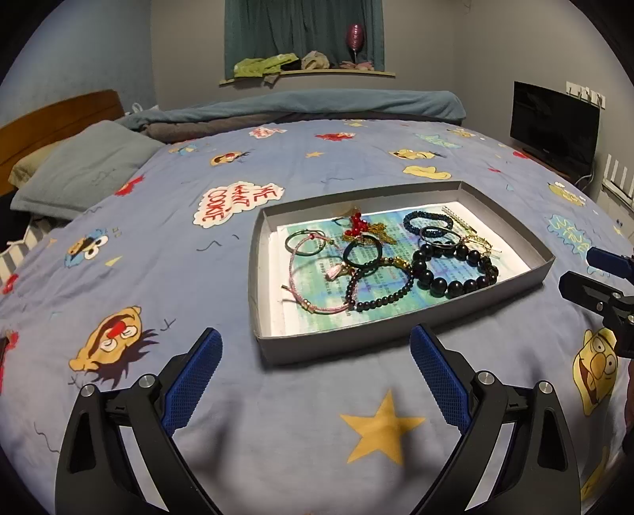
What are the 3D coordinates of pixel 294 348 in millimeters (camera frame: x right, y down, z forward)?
(-14, 55, 150)

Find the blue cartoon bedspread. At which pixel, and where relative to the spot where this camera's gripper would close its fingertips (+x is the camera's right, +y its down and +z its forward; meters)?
[198, 257], offset (-0.143, -0.041, 0.140)

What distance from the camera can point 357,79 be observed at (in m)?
1.768

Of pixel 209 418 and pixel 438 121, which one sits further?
pixel 438 121

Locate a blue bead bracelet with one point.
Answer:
(428, 222)

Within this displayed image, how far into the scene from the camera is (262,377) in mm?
156

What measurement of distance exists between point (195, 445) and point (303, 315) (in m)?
0.132

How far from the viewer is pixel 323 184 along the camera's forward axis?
15.87 inches

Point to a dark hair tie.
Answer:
[362, 254]

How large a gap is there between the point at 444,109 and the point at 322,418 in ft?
4.509

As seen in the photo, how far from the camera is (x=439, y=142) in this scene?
64.0 centimetres

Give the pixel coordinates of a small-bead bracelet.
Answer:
(382, 287)

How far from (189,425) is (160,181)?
0.594 meters

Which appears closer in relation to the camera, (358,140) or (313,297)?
(313,297)

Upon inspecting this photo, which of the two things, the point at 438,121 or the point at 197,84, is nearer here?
the point at 438,121

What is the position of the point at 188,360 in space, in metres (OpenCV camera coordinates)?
(-0.051, 0.039, 0.082)

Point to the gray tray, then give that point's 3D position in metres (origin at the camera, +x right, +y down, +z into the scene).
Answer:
(398,332), at (0.056, 0.049, 0.159)

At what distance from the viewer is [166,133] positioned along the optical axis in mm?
890

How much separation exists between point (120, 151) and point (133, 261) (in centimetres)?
76.6

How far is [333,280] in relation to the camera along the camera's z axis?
0.740 ft

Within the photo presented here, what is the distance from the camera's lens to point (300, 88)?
1.792 metres

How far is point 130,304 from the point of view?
0.213 metres

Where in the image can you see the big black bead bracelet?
(455, 273)
